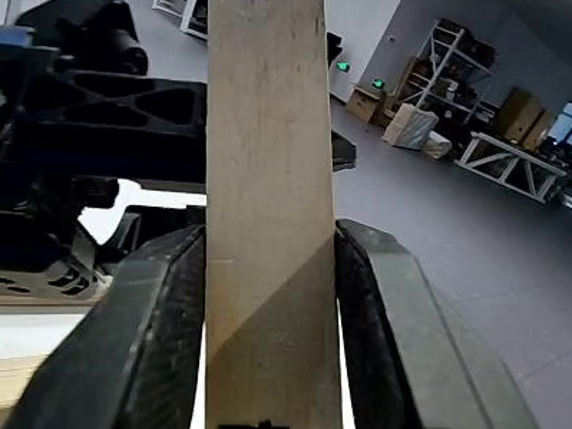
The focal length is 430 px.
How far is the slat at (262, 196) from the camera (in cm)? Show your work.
Physical size: about 2.9 cm
Opposite edges: (208, 196), (333, 196)
Size in the image = 333 - 208 = 125 px
Depth = focal length * physical size / size in the image = 430 * 2.9 / 125 = 10.0 cm
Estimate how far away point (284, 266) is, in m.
0.095
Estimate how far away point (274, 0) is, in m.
0.111
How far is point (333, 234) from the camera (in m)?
0.097
